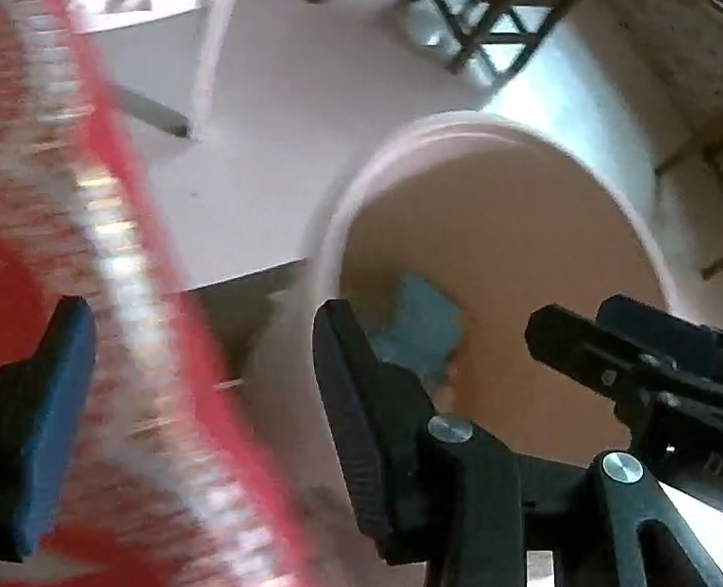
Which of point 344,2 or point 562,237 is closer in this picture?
point 562,237

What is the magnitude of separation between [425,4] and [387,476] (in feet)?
5.211

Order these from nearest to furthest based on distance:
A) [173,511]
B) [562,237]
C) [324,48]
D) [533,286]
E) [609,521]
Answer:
[609,521] < [173,511] < [562,237] < [533,286] < [324,48]

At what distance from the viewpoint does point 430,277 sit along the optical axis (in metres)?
0.514

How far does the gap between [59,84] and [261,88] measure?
1.005 m

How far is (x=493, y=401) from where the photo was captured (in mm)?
520

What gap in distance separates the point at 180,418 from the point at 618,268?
32.5 cm

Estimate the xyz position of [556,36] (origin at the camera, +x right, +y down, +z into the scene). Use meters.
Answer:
(0.647, -0.748, 1.694)

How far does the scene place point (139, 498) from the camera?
16.7 cm

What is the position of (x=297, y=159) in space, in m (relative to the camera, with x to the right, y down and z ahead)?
(-0.121, -0.255, 1.126)

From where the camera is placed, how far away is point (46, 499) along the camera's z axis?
73mm

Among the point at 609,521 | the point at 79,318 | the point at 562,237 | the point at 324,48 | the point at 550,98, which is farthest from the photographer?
the point at 550,98

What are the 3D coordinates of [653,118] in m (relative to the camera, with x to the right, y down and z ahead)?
(0.987, -0.501, 1.758)

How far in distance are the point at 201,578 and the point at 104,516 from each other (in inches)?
1.39

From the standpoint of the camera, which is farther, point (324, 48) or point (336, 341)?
point (324, 48)

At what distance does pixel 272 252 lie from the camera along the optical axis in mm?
1050

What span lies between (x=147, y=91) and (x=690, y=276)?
1509 mm

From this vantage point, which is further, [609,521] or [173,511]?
[173,511]

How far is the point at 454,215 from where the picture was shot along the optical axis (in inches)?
17.14

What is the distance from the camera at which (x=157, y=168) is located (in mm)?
997

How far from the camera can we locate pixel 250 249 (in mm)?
1032

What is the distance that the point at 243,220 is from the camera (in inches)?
40.96
